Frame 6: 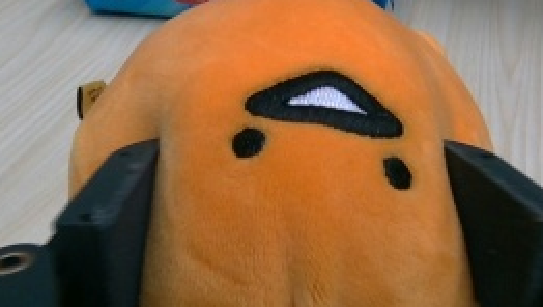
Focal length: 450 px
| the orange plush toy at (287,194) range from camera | 74 mm |
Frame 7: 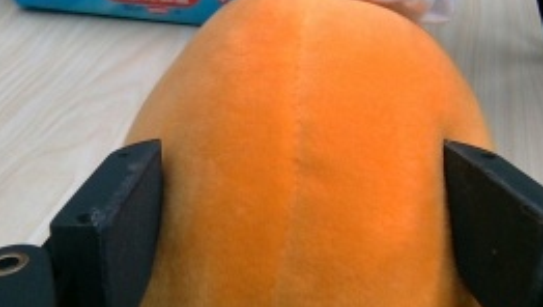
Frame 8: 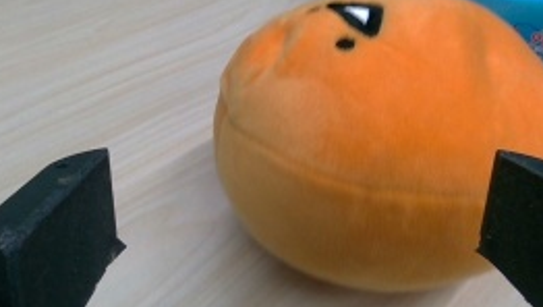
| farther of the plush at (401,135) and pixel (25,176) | Pixel (25,176) |
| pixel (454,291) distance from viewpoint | 199 mm |
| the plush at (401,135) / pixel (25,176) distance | 188 mm |
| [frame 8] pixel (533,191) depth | 83 mm |
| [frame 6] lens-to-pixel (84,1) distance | 320 mm |
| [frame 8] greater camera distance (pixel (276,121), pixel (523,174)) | Pixel (276,121) |
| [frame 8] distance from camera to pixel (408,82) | 132 mm |
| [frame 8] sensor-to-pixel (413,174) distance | 129 mm |
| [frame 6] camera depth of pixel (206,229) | 75 mm |
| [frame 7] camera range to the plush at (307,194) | 77 mm |
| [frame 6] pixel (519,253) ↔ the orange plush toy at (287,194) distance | 37 mm |
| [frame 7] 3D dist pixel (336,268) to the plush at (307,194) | 13 mm |
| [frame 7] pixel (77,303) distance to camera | 66 mm |
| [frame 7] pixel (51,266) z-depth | 63 mm |
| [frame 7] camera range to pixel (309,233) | 76 mm |
